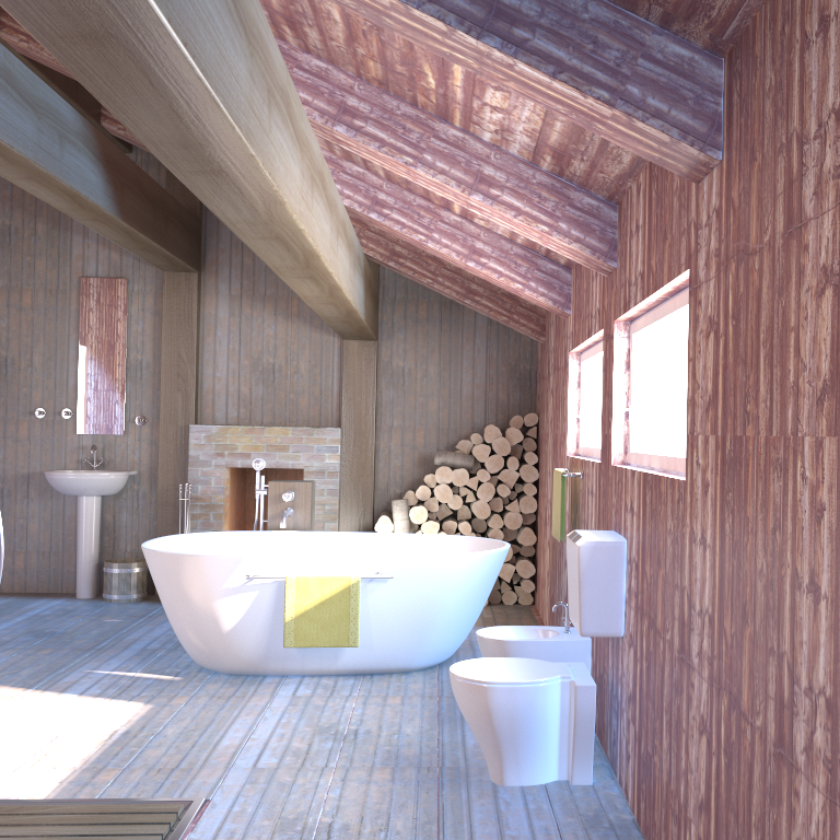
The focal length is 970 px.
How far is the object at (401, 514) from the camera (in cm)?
713.7
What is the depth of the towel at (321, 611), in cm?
482.6
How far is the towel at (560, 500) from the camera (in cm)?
504.2
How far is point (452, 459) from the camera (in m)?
7.18
